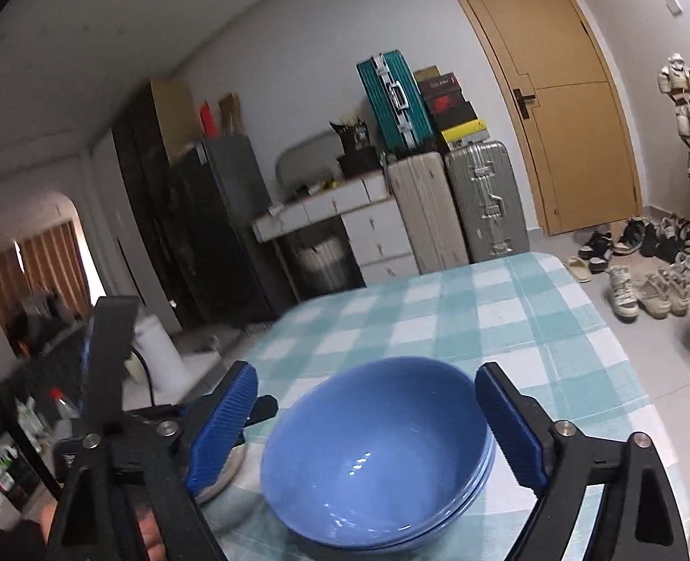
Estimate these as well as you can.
Query: The spot at (251, 477) or the spot at (286, 538), farther from camera?
Result: spot at (251, 477)
Query: State how much farther from the camera the spot at (270, 271) is than the spot at (451, 195). Use metres.
Result: 0.66
Query: Which is nearer to us in this shot, the spot at (463, 126) or the spot at (147, 167)?
Result: spot at (463, 126)
Query: In the actual world, the spot at (451, 195) is how far from the spot at (147, 167)? Use metres.
Result: 2.42
Query: Give the 3D distance separating the spot at (286, 538) and the spot at (463, 126). Use metres.
Result: 1.75
Query: distance camera the spot at (441, 61)
Use metres.
Result: 1.55
Query: Measure the spot at (441, 61) to the spot at (270, 271), straight line. Use metres.
Result: 1.89
